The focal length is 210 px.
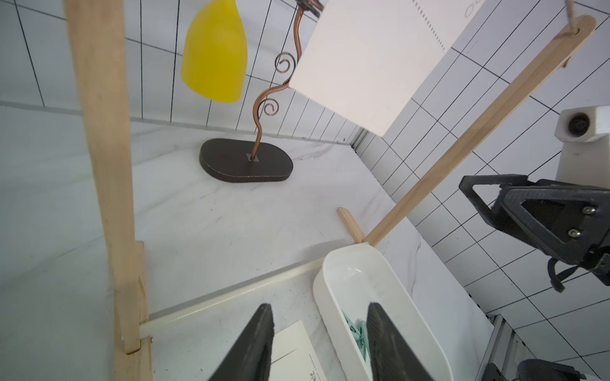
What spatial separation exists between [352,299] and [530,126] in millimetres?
582

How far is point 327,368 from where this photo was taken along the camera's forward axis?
308mm

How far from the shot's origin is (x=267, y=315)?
0.09 meters

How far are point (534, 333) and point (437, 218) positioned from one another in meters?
0.34

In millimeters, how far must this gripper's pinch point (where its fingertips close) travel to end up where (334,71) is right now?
138

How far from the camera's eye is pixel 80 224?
10.80 inches

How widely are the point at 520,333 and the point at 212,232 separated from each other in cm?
79.7

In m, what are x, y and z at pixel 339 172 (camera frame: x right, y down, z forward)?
(0.078, -0.057, 0.689)

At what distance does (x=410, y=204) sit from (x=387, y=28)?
327 millimetres

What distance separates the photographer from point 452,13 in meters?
0.16

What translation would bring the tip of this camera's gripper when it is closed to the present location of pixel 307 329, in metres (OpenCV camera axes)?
(-0.011, 0.148, 0.233)

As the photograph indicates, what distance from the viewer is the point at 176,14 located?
15.02 inches

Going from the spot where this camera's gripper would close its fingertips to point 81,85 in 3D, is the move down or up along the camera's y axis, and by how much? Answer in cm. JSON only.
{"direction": "up", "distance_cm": 8.3}

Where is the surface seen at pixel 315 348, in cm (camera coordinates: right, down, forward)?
(0.0, 21.8, 31.7)

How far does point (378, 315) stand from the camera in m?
0.08

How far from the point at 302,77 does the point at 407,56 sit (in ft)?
0.28

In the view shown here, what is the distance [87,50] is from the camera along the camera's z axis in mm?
65

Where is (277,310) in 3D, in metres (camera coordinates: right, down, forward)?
(-0.057, 0.169, 0.325)

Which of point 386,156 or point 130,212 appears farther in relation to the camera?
point 386,156

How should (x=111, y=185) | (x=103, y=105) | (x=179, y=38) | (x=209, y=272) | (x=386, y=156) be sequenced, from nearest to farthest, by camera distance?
(x=103, y=105), (x=111, y=185), (x=209, y=272), (x=179, y=38), (x=386, y=156)

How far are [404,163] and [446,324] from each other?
0.48m

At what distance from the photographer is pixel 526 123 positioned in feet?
1.73

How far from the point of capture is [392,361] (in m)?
0.07

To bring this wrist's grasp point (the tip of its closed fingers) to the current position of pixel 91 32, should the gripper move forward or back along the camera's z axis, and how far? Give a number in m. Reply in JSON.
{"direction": "back", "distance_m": 0.032}

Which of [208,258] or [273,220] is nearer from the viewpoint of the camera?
[208,258]

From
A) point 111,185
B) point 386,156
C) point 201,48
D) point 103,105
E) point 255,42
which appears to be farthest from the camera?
point 386,156

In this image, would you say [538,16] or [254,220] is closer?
[254,220]
